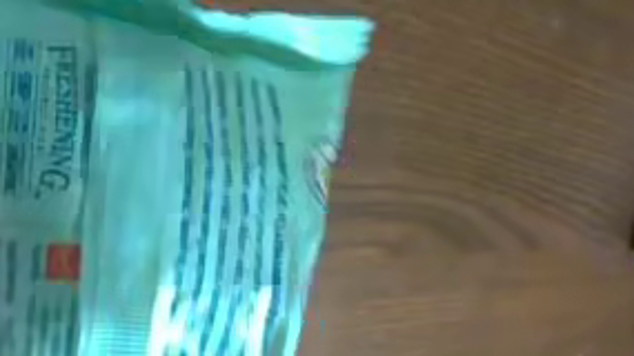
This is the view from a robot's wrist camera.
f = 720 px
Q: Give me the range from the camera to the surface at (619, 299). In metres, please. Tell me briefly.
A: 0.417m from the camera.
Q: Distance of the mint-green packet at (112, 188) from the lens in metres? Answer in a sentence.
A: I'd say 0.106m.
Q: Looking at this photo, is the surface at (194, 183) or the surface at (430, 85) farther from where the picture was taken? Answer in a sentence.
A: My answer is the surface at (430, 85).
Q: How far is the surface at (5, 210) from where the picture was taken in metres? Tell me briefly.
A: Close to 0.100m.
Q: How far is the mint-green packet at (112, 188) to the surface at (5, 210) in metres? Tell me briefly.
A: About 0.016m, straight-line.
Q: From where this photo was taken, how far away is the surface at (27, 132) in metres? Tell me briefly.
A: Maybe 0.101m.
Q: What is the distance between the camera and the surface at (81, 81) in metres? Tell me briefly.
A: Around 0.104m.
